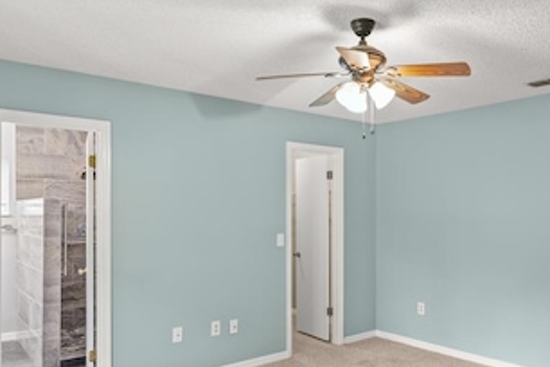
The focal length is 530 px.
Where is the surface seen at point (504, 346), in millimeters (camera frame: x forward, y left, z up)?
(4410, -2057, -1455)

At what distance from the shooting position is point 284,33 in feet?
9.81

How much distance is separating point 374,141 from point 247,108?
167cm

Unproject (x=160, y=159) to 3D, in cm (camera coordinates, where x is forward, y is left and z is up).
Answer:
(434, 88, 18)

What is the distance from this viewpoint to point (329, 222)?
18.2 ft

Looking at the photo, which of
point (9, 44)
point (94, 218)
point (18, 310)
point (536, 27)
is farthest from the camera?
point (18, 310)

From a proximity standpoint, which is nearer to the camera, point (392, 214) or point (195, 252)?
point (195, 252)

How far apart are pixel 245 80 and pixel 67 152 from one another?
112 inches

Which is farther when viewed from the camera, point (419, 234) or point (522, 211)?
point (419, 234)

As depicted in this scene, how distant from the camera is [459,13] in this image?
262cm

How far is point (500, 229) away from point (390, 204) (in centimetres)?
133

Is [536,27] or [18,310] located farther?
[18,310]

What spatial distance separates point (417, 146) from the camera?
5.32 metres

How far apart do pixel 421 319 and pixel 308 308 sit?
129 cm

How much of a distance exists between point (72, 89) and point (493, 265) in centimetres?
374

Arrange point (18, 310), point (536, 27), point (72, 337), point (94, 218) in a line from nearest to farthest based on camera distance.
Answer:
point (536, 27) < point (94, 218) < point (72, 337) < point (18, 310)

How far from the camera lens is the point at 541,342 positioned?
4.12 meters

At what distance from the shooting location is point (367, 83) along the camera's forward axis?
2824 mm

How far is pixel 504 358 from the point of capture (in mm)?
4407

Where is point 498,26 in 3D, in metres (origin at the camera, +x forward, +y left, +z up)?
(2.77, -1.21, 0.84)

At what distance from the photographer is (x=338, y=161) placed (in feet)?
18.0

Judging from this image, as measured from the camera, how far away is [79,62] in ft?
12.2

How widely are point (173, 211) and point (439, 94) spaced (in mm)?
2398
